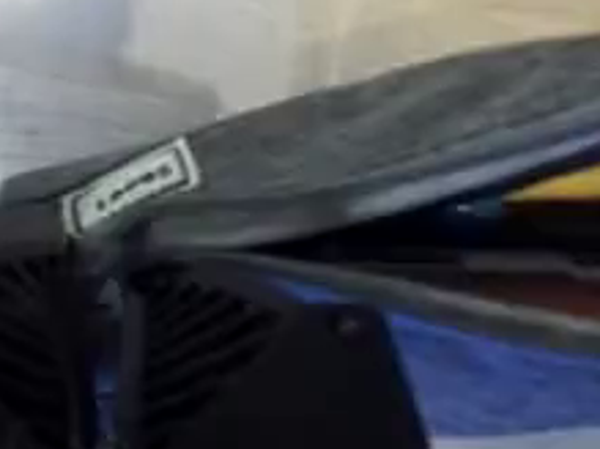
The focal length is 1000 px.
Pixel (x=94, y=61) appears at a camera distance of 355 mm.
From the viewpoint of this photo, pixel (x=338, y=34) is 329 mm away.
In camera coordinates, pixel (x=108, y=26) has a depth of 352 mm.
